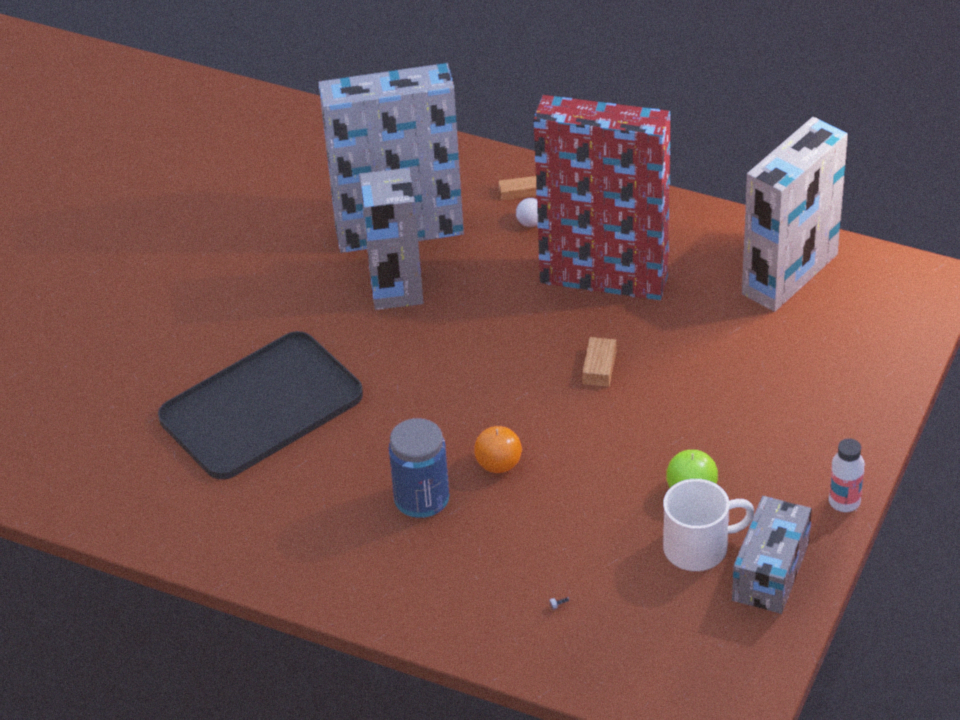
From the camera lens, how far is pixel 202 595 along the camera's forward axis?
10.594 feet

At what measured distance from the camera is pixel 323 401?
345.4 cm

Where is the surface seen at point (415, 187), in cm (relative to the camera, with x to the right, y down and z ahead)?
(-9.5, -25.3, 360.6)

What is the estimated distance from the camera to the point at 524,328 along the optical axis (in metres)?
3.542

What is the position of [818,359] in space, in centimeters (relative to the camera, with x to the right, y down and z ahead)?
(47.9, -0.1, 347.2)

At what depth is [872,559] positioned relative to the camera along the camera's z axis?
4.298m

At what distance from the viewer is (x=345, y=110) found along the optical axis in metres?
3.482

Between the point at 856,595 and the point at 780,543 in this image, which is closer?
the point at 780,543

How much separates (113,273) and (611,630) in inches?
39.42

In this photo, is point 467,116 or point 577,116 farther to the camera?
point 467,116

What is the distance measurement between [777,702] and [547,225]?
82.0 cm

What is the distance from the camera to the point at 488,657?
10.263 feet

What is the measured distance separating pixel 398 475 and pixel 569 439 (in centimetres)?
27.4

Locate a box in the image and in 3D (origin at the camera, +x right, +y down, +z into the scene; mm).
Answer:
[793, 213], at (439, -205, 3439)

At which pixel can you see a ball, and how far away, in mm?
[527, 212], 3663 mm

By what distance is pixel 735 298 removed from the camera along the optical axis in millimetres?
3566

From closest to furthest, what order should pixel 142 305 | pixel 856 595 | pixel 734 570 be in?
pixel 734 570
pixel 142 305
pixel 856 595

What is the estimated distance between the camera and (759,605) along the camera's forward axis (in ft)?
10.368

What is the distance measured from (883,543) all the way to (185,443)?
1.460 m
